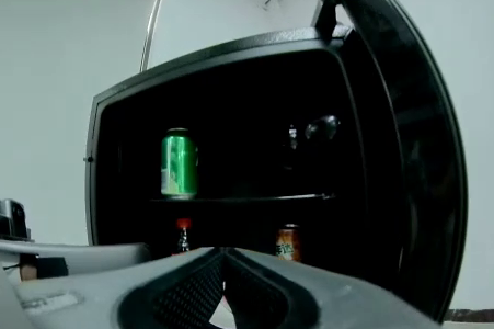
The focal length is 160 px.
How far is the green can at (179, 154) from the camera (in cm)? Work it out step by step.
Physical size ≈ 11.1 cm
Opposite edges: (179, 128), (179, 197)
Apparent size = 197 - 128 = 69 px
Distance = focal length * physical size / apparent size = 160 * 11.1 / 69 = 25.7 cm
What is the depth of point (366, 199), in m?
0.106
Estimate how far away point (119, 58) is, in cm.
73.5
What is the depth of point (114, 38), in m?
0.715
